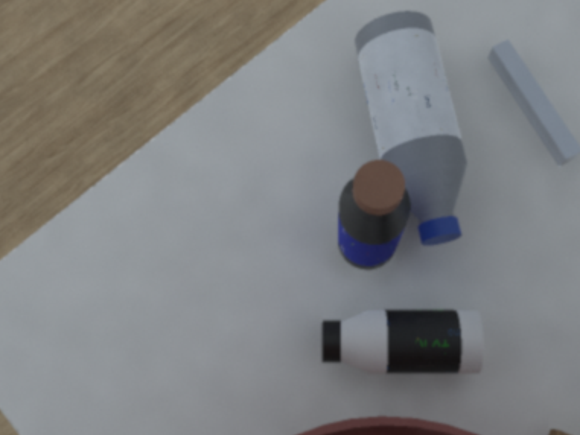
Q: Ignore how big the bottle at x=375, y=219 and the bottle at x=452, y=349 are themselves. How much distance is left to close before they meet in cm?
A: ~3.4cm.
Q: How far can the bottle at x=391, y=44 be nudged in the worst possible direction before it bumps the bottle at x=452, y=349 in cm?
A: ~4.8cm.
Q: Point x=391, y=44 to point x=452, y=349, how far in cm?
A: ~22.5cm.
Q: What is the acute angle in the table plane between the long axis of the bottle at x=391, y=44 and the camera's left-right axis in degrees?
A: ~81°.
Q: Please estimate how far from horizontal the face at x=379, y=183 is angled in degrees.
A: ~0°.
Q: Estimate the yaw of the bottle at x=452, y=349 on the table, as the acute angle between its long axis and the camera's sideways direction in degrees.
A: ~1°.
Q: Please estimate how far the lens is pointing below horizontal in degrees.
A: ~74°.
